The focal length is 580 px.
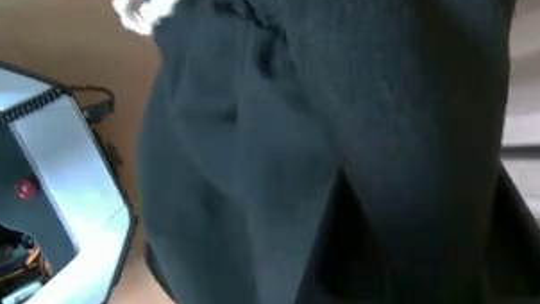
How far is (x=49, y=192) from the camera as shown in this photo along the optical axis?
3.381 ft

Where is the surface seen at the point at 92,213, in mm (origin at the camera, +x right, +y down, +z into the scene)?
(-291, 103, 1039)

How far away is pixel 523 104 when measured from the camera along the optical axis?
3.521 feet

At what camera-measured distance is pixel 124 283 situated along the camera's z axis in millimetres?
1287

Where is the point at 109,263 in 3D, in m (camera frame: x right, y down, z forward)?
(-0.265, 0.190, 1.048)

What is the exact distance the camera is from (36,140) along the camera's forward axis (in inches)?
40.40

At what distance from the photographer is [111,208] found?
1042mm

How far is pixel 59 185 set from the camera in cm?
103.3

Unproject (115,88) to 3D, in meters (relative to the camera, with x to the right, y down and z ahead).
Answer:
(-0.317, -0.135, 1.290)

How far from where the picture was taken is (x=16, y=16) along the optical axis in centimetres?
126.0

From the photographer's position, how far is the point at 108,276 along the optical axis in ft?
3.442

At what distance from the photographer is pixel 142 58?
129.6 centimetres
